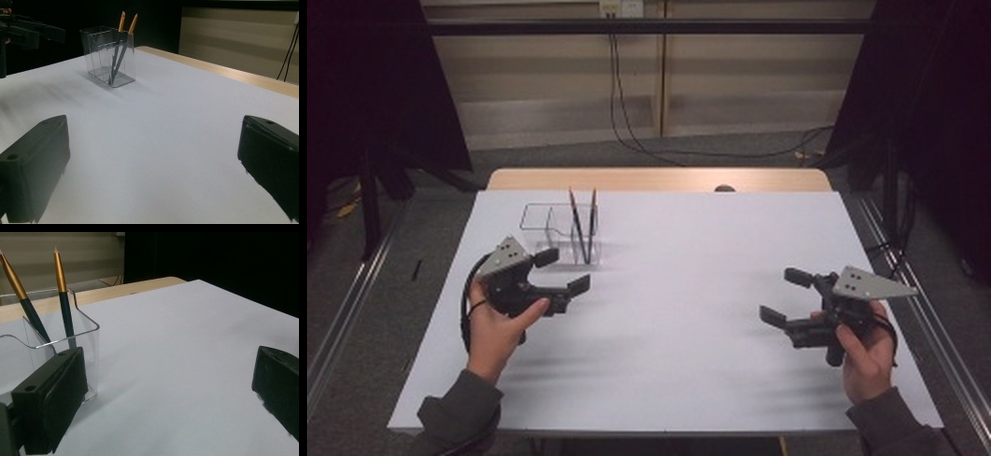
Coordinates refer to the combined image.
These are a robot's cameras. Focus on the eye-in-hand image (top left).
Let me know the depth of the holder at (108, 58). 15.6in.
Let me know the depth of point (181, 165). 9.6in.
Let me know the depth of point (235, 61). 61.0in.
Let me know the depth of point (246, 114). 13.0in.
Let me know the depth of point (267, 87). 17.4in.
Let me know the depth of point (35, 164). 2.6in.
